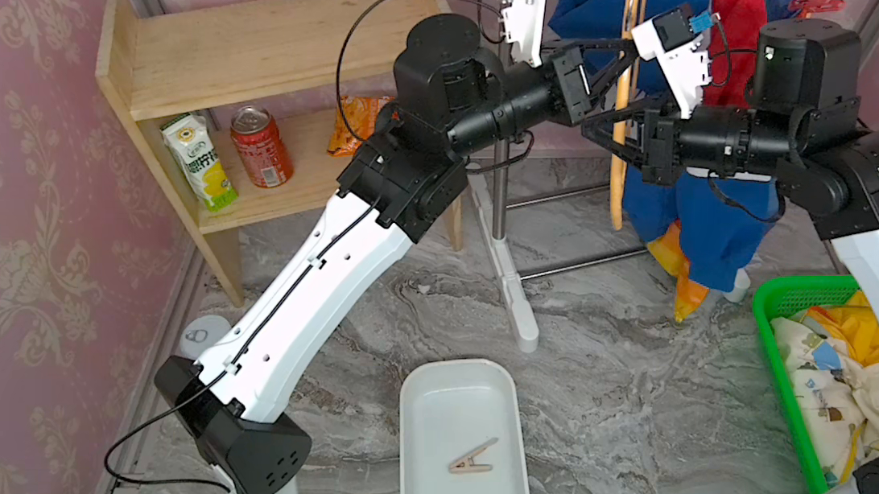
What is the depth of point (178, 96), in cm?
69.0
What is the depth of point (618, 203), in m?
0.629
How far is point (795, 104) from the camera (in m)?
0.462
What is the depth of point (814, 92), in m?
0.443
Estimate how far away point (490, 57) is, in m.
0.439
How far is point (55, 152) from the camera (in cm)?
77.8
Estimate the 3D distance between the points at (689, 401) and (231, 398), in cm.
70.6
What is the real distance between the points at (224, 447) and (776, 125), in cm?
48.6
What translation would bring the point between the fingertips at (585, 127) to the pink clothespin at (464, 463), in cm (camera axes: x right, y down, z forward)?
-12.6, 43.7, 23.7
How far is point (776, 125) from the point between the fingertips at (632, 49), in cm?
14.6
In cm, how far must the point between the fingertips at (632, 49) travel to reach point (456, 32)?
19.4
